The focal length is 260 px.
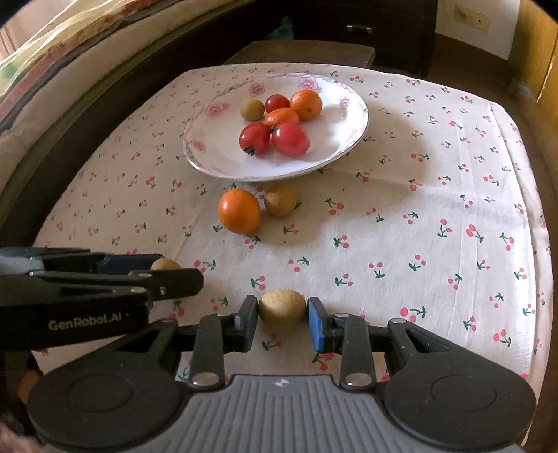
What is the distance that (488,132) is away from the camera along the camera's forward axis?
0.730ft

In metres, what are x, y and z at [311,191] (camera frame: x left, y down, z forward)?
(-0.025, -0.043, 0.218)

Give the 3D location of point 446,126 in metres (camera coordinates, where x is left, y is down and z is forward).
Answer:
(-0.191, -0.134, 0.236)

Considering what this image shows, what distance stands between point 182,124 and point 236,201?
201 millimetres

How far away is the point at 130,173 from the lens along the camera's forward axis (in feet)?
0.893

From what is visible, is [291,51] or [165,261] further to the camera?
[291,51]

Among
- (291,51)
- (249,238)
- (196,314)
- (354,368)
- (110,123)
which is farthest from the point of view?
(291,51)

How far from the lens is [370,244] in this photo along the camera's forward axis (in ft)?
0.618

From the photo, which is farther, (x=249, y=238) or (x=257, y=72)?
(x=257, y=72)

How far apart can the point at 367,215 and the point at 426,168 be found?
8.5 centimetres

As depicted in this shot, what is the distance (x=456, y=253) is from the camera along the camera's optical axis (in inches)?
6.71

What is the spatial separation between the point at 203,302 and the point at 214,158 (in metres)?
0.138

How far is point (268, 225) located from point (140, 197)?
0.153 m

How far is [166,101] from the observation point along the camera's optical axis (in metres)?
0.354

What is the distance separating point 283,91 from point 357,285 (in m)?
0.245

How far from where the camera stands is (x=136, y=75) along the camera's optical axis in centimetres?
35.3

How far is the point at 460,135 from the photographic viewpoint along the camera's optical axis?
0.227 meters

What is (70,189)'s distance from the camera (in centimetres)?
28.3

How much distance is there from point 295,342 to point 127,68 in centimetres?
52.4

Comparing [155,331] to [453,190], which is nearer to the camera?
[155,331]

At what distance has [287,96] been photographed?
0.279 m

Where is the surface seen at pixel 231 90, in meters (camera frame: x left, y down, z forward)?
(0.062, -0.184, 0.274)

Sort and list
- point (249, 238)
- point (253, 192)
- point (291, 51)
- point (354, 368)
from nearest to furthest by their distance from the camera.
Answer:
point (354, 368) → point (249, 238) → point (253, 192) → point (291, 51)
